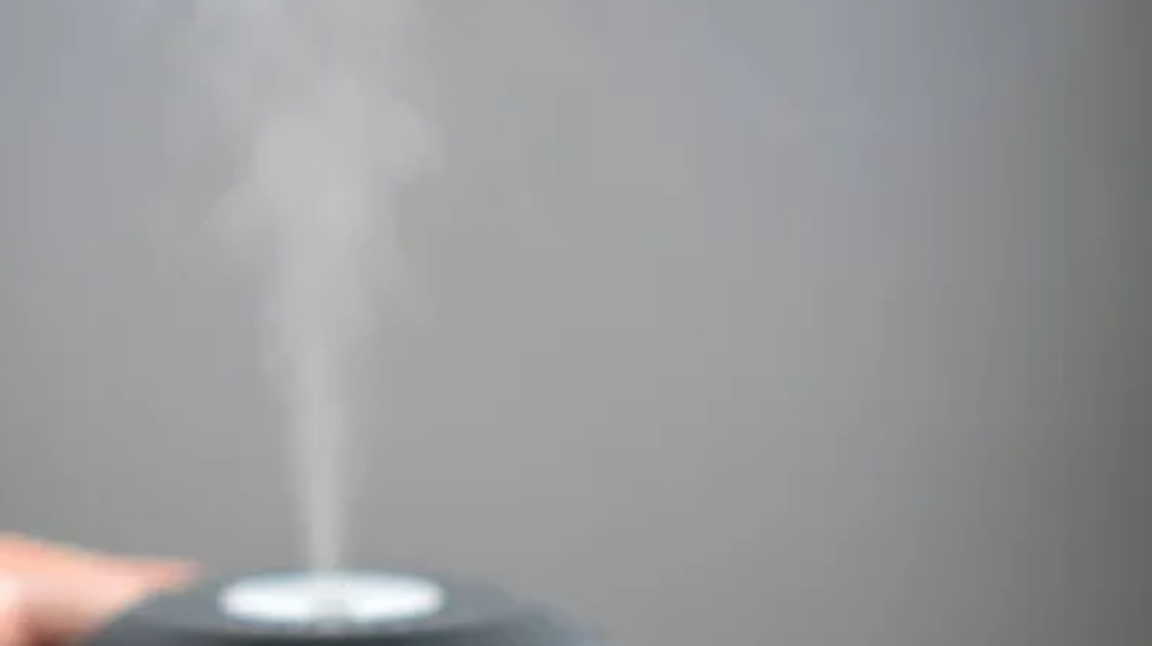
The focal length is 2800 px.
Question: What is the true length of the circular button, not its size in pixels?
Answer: about 3.0 centimeters

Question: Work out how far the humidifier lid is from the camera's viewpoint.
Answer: about 35.0 centimeters

